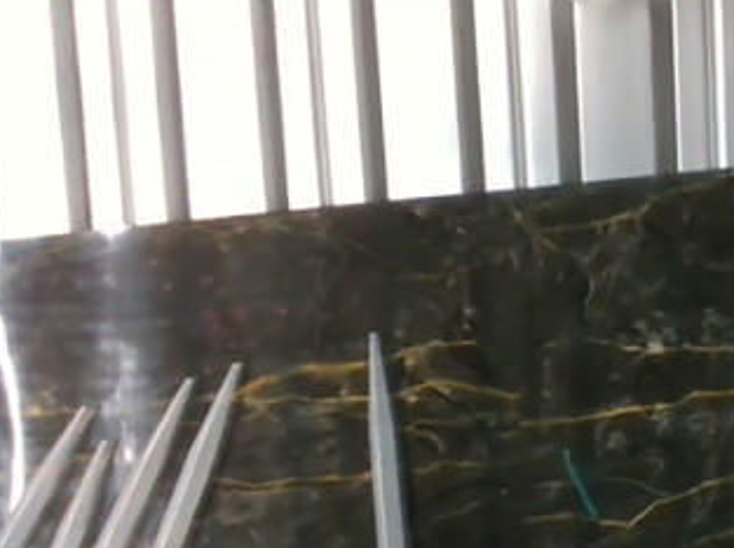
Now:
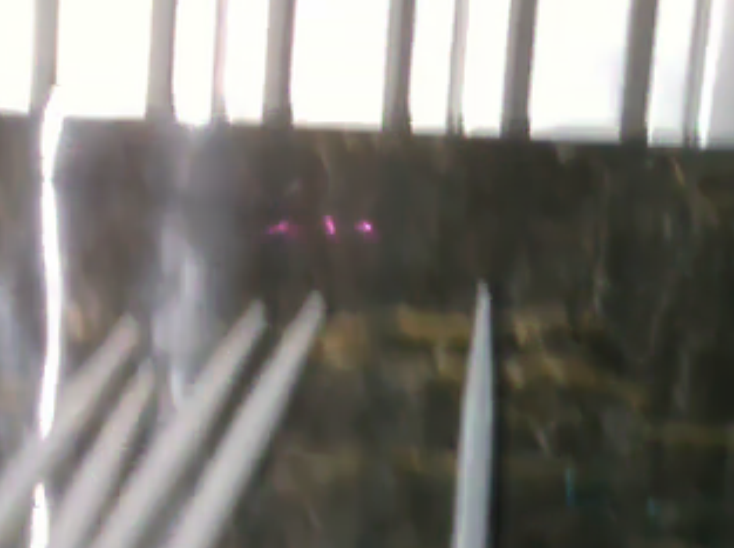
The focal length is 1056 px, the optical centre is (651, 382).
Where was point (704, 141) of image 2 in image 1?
[532, 184]
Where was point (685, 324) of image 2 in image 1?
[541, 333]
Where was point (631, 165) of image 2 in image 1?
[477, 213]
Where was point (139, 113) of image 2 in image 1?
[64, 231]
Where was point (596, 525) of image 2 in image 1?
[496, 510]
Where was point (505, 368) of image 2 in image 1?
[400, 393]
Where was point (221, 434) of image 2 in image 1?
[171, 484]
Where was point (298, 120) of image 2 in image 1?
[196, 217]
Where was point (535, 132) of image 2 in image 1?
[393, 197]
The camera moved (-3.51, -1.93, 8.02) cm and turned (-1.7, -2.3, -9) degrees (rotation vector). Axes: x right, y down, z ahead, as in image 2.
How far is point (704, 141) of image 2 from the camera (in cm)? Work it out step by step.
In image 1: (532, 184)
Lens distortion: small
With the camera's turn undone = (532, 184) rotated by (1.7, 2.3, 9) degrees = (609, 139)
Disparity in x = 609 - 704 = -95 px
Pixels from centre = 609 - 651 = -42 px
Depth = (focal length * move right - pixels from centre * move ahead) / disparity = (1056 * (-3.51) - (-42) * 8.02) / (-95) = (-3706.56 - (-336.84)) / (-95) = -3369.72 / (-95) = 35.5 cm
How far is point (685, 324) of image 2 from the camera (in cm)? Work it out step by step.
In image 1: (541, 333)
Lens distortion: small
With the camera's turn undone = (541, 333) rotated by (1.7, 2.3, 9) degrees = (595, 289)
Disparity in x = 595 - 685 = -90 px
Pixels from centre = 595 - 651 = -56 px
Depth = (focal length * move right - pixels from centre * move ahead) / disparity = (1056 * (-3.51) - (-56) * 8.02) / (-90) = (-3706.56 - (-449.12)) / (-90) = -3257.44 / (-90) = 36.2 cm
